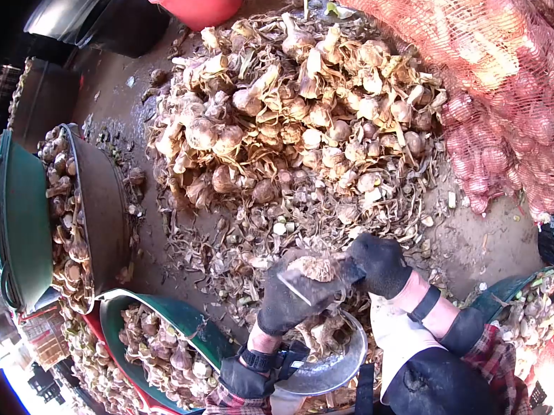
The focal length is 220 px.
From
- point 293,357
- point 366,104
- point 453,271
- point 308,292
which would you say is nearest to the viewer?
point 308,292

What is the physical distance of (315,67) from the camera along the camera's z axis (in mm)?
334

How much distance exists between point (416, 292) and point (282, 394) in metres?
0.424

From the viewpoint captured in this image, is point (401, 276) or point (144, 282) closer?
point (401, 276)

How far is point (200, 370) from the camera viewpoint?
0.422m

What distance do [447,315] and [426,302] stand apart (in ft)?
0.142

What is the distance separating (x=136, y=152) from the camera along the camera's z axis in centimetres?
58.8

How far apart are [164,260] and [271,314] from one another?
480mm

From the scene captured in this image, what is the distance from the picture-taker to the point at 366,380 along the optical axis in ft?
0.904

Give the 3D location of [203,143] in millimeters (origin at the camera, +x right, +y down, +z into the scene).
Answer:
(-115, -100, 318)

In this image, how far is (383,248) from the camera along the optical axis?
25.9 centimetres

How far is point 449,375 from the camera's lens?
117mm

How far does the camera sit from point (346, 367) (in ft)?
1.387

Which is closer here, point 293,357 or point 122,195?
point 293,357

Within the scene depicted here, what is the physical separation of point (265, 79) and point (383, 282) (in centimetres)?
36.6

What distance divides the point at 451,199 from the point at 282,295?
17.37 inches

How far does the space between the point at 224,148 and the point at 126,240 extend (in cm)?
51.0

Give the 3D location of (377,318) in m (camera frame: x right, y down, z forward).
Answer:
(0.203, 0.230, 0.374)

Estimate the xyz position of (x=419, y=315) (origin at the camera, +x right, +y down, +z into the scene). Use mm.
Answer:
(199, 154, 233)

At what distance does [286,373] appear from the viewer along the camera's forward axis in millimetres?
262

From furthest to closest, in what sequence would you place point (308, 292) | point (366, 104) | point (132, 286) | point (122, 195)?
point (132, 286), point (122, 195), point (366, 104), point (308, 292)

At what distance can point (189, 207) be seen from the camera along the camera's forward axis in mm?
547

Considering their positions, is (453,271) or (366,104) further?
(453,271)
